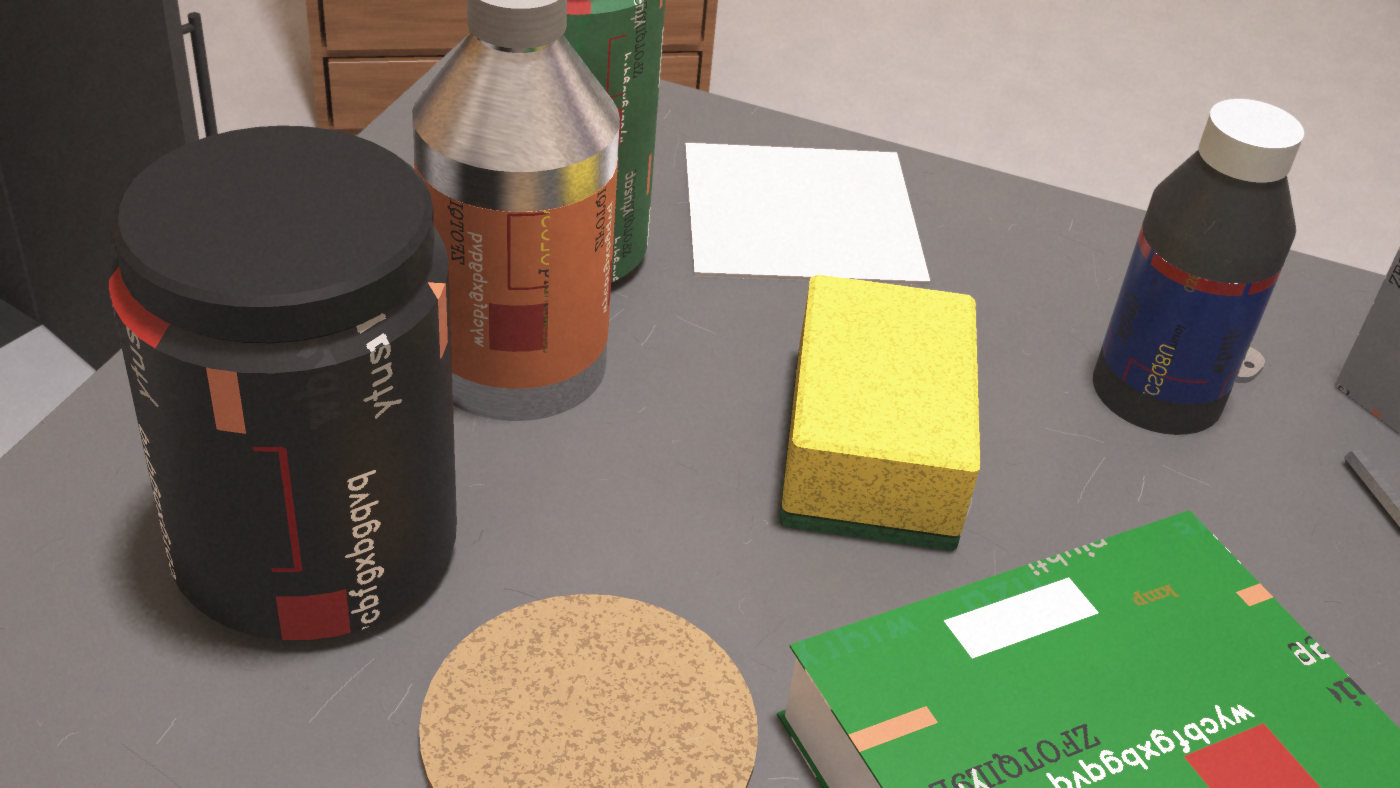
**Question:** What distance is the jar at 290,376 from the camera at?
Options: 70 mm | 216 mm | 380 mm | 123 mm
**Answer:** 380 mm

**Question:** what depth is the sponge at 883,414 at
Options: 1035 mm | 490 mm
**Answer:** 490 mm

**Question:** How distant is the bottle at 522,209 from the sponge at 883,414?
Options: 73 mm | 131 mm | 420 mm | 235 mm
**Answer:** 131 mm

